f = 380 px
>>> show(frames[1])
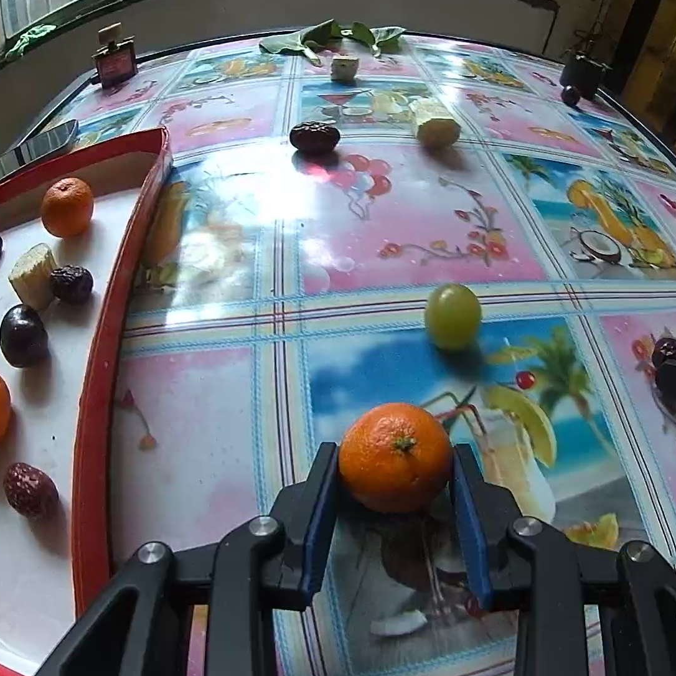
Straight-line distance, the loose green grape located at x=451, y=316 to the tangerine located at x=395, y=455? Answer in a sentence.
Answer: The direct distance between the loose green grape located at x=451, y=316 and the tangerine located at x=395, y=455 works out to 0.063 m.
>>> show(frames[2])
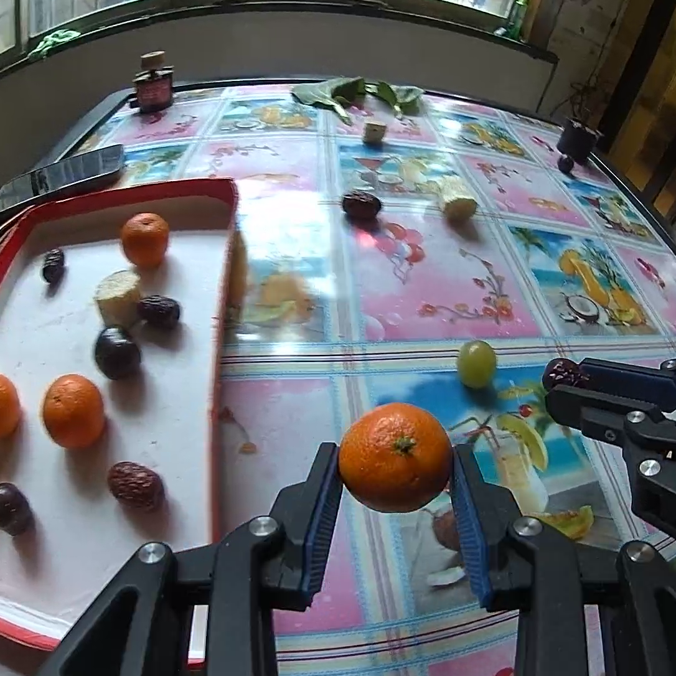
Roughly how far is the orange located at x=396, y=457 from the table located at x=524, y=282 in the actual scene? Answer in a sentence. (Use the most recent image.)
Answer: The segment joining the orange located at x=396, y=457 and the table located at x=524, y=282 has a length of 0.222 m.
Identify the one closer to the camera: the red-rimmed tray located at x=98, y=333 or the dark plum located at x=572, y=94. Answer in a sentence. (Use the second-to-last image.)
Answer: Out of the red-rimmed tray located at x=98, y=333 and the dark plum located at x=572, y=94, closest to the camera is the red-rimmed tray.
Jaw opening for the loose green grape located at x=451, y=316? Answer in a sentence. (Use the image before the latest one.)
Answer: To grasp the loose green grape located at x=451, y=316, the gripper must open about 0.022 m.
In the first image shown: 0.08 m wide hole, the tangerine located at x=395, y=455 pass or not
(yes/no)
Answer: yes
